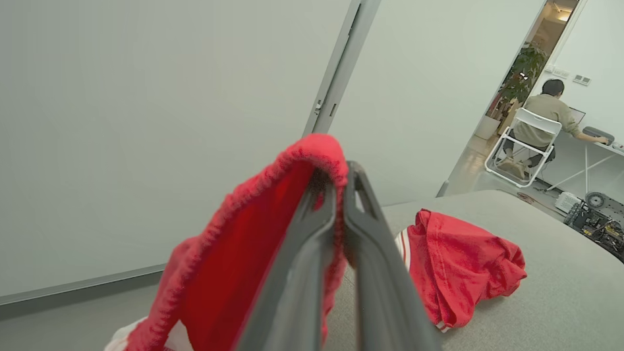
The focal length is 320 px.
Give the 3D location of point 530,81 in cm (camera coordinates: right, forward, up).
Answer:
(267.7, 370.1, 114.8)

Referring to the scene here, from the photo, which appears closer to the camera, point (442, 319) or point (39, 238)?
point (442, 319)

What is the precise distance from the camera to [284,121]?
730 mm

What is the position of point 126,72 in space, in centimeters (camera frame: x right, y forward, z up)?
(-27.5, 48.0, 15.4)

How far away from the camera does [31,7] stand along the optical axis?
0.375 m

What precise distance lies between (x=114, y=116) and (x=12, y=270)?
305 millimetres

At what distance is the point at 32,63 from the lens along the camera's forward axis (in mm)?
407

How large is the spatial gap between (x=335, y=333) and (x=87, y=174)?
45.4cm

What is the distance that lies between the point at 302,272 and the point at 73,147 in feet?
1.827

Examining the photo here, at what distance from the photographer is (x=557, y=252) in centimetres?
79.3

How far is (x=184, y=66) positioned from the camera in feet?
1.729

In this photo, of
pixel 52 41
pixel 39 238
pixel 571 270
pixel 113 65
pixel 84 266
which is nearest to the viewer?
pixel 52 41

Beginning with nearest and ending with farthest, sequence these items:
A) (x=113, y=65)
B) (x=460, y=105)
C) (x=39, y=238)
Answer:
(x=113, y=65)
(x=39, y=238)
(x=460, y=105)

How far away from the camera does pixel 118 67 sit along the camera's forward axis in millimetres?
471

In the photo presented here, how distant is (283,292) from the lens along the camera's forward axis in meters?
0.065

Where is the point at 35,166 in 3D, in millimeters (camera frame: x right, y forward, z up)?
(-401, 477, 12)

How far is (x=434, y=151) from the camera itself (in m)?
1.312

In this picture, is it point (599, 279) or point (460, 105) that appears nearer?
point (599, 279)

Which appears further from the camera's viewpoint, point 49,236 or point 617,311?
point 617,311

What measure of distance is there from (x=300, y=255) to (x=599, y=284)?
0.961m

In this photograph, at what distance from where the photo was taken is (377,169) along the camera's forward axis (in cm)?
109.7

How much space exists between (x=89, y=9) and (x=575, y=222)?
9.770 feet

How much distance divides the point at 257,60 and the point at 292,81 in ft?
0.334
